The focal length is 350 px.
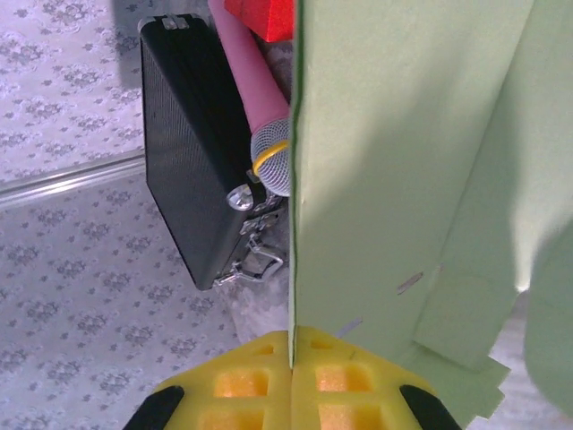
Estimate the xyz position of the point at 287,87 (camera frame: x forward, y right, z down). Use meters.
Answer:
(0.271, 0.000, -0.099)

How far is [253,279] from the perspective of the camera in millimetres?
445

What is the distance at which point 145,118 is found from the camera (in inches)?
16.32

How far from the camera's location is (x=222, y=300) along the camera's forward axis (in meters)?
0.740

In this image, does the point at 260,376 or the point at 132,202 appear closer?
the point at 260,376

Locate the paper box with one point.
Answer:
[394,179]

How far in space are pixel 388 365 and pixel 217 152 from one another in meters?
0.233

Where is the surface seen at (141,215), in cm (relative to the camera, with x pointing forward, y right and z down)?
(76.3, -32.1, 0.0)

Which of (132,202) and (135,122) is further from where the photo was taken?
(132,202)

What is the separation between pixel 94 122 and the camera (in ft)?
2.106

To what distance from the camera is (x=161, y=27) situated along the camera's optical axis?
1.023 feet

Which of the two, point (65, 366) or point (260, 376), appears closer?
point (260, 376)

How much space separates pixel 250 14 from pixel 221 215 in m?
0.156

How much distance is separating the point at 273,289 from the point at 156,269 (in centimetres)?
38.6

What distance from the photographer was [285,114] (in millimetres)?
248

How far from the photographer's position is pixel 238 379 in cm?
7.2

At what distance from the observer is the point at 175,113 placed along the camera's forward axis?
1.017 ft

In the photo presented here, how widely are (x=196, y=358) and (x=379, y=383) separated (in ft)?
2.286
